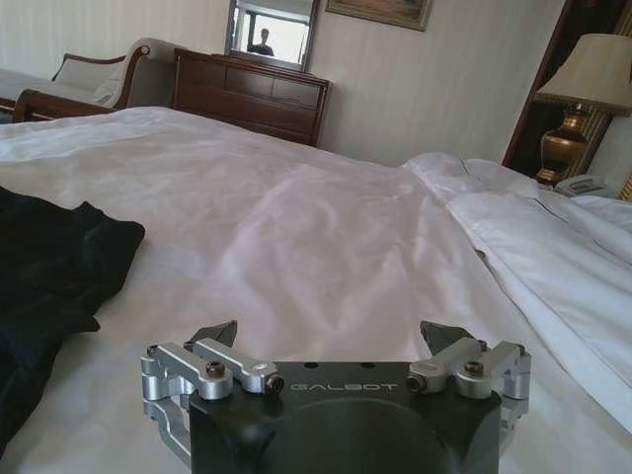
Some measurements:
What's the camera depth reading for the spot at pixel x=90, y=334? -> About 0.33 meters
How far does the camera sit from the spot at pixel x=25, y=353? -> About 0.26 meters
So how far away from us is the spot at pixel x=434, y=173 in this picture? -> About 1.21 meters
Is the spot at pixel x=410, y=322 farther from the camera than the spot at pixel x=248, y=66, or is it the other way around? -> The spot at pixel x=248, y=66
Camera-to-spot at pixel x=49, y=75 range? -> About 3.48 meters
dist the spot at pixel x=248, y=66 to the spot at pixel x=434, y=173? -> About 2.08 meters
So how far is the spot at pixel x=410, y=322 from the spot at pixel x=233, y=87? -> About 2.79 meters
